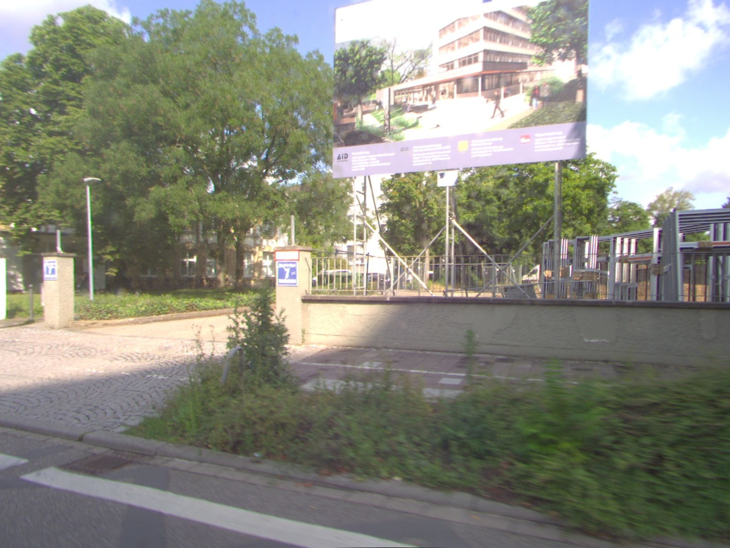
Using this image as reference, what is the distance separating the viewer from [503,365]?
7.28 metres

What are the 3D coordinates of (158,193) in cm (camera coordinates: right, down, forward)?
(-812, -303, 1820)

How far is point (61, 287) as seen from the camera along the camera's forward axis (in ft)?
42.1

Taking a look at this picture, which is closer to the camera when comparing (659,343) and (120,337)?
(659,343)

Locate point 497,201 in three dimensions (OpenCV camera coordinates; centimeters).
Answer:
(1371, -717, 4571)

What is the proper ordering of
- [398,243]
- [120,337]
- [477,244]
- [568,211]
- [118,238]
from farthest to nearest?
[477,244] > [398,243] > [568,211] > [118,238] > [120,337]

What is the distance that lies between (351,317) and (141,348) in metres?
4.55

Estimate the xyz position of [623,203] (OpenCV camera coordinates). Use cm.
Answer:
(4503, -1170, 7585)

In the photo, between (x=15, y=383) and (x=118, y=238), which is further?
(x=118, y=238)

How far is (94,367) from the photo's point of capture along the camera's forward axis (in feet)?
26.8

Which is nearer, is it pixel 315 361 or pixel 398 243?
pixel 315 361

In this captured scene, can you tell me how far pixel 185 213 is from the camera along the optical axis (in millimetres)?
18356

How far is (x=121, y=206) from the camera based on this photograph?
21095mm

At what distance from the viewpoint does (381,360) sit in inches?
311

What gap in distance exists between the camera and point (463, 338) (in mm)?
8040

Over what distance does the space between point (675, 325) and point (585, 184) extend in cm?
2636

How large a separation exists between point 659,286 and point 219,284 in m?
30.4

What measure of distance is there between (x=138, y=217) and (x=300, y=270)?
38.7 ft

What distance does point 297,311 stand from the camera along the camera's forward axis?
375 inches

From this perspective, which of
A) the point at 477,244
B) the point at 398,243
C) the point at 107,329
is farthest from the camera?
the point at 477,244

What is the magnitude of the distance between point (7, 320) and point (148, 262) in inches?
382

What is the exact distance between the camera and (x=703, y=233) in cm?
872

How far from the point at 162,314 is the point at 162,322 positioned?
0.61 meters
